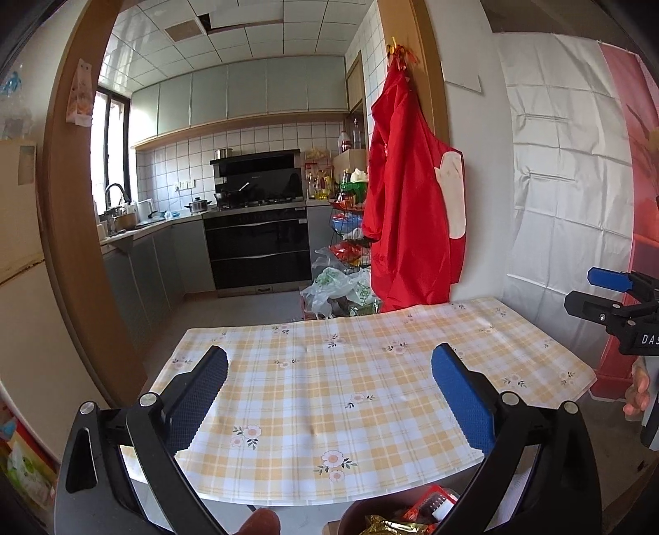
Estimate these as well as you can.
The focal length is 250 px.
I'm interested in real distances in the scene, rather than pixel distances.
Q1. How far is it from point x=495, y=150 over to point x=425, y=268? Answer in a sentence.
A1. I get 53.4 centimetres.

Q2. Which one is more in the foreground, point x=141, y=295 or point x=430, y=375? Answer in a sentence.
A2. Point x=430, y=375 sits closer.

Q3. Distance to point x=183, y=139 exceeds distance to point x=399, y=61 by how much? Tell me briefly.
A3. About 142.6 centimetres further away.

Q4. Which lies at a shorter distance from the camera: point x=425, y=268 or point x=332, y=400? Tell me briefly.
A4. Closer: point x=332, y=400

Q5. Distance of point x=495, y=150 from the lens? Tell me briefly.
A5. Around 69.9 centimetres.

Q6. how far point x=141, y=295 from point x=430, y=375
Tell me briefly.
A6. approx 168.8 centimetres

